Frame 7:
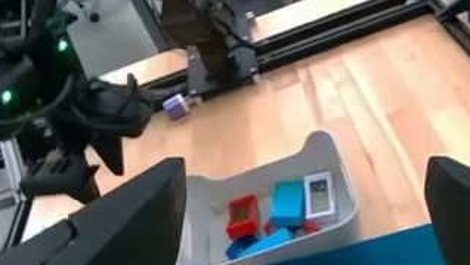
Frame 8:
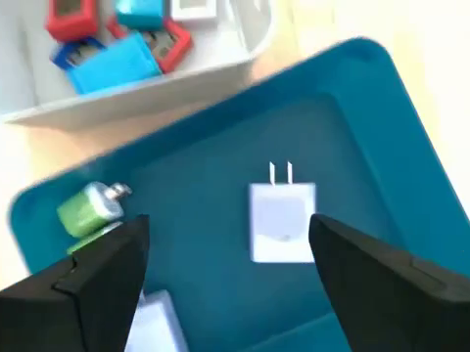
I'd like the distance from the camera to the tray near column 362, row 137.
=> approximately 9.9 in
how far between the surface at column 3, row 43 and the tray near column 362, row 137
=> approximately 11.0 in
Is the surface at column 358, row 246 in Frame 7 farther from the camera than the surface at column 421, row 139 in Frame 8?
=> yes
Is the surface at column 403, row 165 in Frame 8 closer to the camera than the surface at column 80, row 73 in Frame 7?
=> yes
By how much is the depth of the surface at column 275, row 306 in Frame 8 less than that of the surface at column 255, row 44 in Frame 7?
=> 23.5 in
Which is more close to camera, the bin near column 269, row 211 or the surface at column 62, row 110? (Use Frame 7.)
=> the surface at column 62, row 110
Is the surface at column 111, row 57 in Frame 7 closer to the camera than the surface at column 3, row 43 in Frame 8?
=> no
